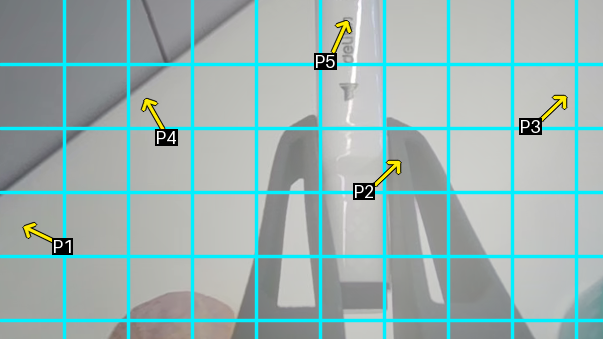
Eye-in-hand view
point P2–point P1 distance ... 0.325 m
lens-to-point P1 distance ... 0.362 m
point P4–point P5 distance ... 0.310 m
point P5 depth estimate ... 0.125 m
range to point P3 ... 0.383 m
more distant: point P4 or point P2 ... Point P4
